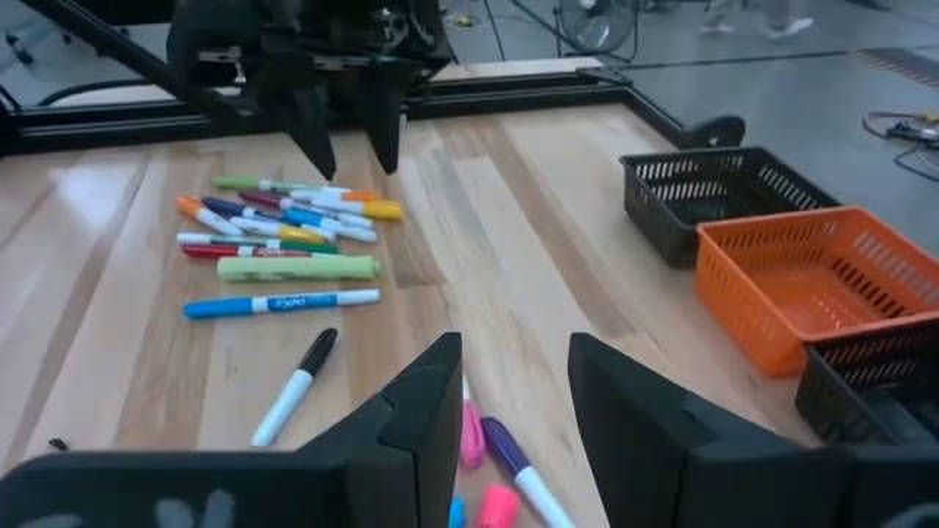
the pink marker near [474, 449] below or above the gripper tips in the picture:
below
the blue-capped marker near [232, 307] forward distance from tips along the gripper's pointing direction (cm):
21.0
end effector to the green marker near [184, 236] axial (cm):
28.1
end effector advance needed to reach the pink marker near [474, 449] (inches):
4.6
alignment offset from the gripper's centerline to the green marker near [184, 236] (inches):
left by 9.9, down by 2.4
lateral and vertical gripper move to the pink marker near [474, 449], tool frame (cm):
left by 0.9, down by 13.3
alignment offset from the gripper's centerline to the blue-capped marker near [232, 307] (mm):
left by 182, down by 91
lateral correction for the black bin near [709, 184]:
right
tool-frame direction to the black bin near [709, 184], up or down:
down
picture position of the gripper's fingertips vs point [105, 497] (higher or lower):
higher
